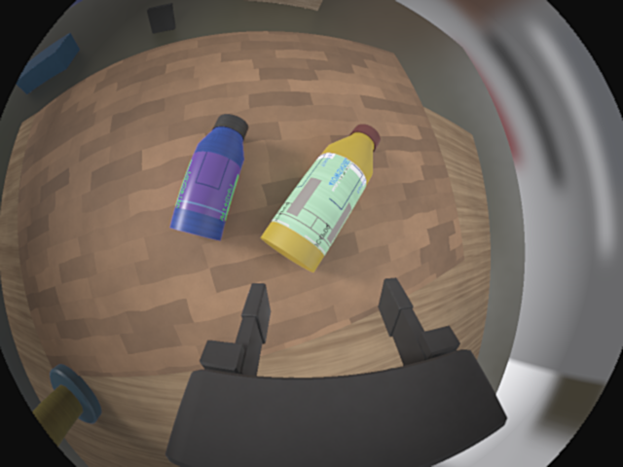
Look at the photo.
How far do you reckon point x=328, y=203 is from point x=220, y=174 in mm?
80 mm
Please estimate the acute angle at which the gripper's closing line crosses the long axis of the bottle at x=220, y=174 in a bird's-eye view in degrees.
76°
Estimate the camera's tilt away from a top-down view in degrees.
18°
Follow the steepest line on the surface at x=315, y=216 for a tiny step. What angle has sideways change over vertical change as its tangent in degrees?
83°
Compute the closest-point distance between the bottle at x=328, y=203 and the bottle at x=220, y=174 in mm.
30 mm
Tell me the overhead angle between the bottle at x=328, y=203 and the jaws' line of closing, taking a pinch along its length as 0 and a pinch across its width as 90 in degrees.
55°
